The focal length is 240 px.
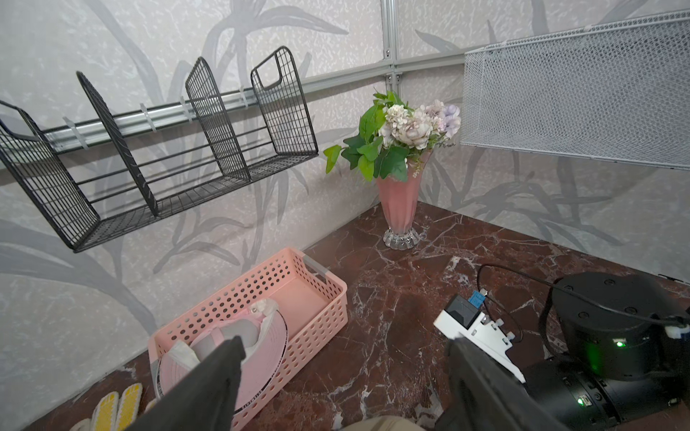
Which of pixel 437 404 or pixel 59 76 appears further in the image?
pixel 59 76

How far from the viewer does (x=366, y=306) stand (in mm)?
491

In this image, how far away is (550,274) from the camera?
1.577 feet

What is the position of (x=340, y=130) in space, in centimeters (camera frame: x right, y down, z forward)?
(-1.1, -23.1, 71.3)

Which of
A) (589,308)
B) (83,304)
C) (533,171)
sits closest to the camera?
(589,308)

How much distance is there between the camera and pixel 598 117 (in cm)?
46.0

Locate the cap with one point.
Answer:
(380, 424)

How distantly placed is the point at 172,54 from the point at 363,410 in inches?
25.13

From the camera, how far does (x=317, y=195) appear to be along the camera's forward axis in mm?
721

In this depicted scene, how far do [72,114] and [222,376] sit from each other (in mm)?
526

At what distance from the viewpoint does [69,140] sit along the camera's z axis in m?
0.357

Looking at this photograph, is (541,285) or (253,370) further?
(541,285)

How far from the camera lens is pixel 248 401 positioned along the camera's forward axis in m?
0.285

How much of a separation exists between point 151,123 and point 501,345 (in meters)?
0.579

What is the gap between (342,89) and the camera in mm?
681

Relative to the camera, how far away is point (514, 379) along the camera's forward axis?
236 mm

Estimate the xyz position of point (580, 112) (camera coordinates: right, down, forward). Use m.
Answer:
(0.468, -0.189, 0.477)

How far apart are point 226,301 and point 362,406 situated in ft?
1.040
